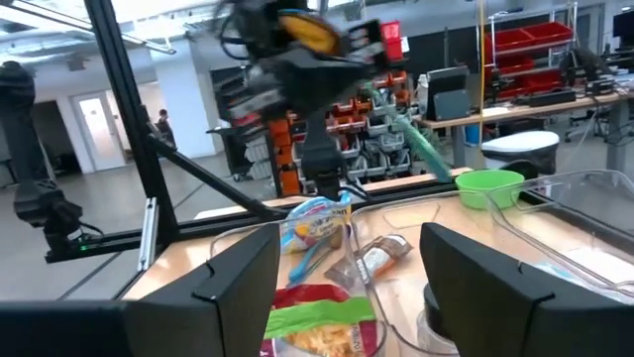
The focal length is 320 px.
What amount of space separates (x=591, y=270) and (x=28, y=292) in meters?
3.30

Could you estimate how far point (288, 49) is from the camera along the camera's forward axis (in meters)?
0.30

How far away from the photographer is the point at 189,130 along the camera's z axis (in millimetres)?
5065

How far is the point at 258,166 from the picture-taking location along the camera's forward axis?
297.1cm

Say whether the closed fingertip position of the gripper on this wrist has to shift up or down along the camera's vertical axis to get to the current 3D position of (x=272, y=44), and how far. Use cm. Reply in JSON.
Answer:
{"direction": "up", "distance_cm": 14.7}

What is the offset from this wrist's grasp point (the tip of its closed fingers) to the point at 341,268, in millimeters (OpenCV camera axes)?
(24, 112, 368)

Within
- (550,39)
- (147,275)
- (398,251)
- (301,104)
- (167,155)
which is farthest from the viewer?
(550,39)

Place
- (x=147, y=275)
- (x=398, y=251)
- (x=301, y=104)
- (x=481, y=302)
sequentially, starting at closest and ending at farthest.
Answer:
1. (x=481, y=302)
2. (x=301, y=104)
3. (x=398, y=251)
4. (x=147, y=275)

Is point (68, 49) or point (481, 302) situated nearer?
point (481, 302)

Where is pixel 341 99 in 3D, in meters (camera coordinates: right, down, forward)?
(0.020, -0.069, 0.273)

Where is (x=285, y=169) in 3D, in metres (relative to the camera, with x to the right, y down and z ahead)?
(-0.292, -0.101, 2.878)

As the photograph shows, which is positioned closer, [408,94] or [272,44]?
[272,44]

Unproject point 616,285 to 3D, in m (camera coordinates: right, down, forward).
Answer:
(0.332, 0.116, 0.353)

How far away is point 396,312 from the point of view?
0.37 metres

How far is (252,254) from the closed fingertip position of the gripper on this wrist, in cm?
4.0

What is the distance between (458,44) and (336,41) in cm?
513.4

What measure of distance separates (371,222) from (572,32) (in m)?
5.14

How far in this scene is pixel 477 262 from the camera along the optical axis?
0.242 ft

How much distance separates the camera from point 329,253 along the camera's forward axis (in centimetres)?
53.2

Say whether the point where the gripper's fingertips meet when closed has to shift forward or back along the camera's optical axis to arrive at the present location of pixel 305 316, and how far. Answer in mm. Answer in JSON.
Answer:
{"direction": "forward", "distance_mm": 86}

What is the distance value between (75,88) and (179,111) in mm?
1438

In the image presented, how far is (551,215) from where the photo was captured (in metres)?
0.53

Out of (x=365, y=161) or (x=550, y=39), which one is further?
(x=550, y=39)

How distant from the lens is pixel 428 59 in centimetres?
468.3

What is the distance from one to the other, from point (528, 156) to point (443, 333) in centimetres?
206.1

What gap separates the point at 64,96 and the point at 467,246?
601.0 cm

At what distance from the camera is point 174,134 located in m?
5.10
